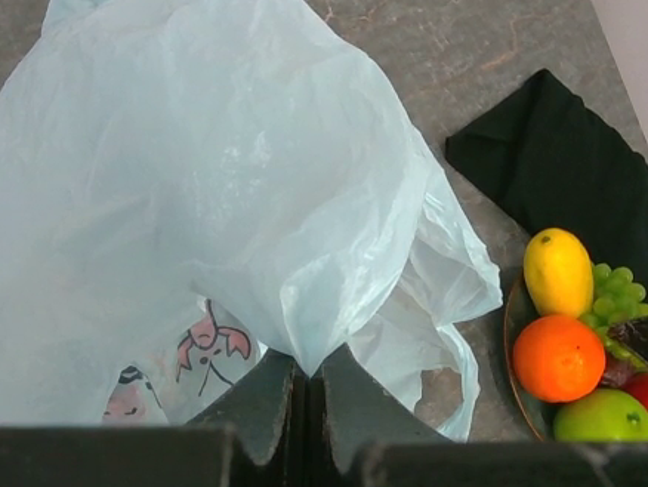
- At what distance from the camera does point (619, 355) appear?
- 515mm
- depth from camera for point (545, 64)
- 727mm
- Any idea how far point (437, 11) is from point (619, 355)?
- 405mm
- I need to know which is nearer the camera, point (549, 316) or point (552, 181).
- point (549, 316)
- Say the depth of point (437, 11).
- 646mm
